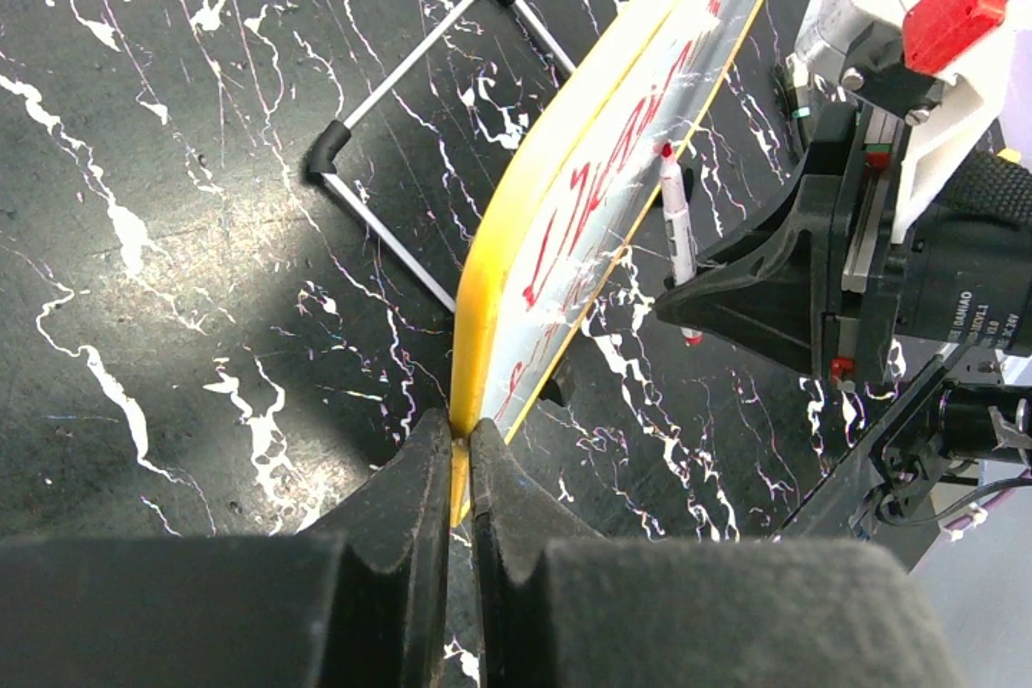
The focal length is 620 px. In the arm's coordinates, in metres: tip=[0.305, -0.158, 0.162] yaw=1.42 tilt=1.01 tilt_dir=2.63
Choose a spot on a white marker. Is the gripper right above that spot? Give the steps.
White marker: pixel (675, 211)
Spot straight below the gripper: (306, 401)
Gap right in the image ≈ 0.134 m
Gap up in the image ≈ 0.081 m
Image right, in the arm's axes = (cos(yaw), sin(yaw)) = (cos(1.42), sin(1.42)) = (0.150, 0.989)
Image up, in the arm's axes = (-sin(yaw), cos(yaw)) = (-0.989, 0.150)
Move = gap right × image right + gap up × image up = 0.134 × (0.150, 0.989) + 0.081 × (-0.989, 0.150) = (-0.060, 0.145) m
Goal = tip + move = (0.305, -0.158) + (-0.060, 0.145) = (0.245, -0.013) m
Length of the move = √((-0.060)² + 0.145²) = 0.157 m
Lined up (within 0.02 m)? 0.157 ≥ 0.02, so no
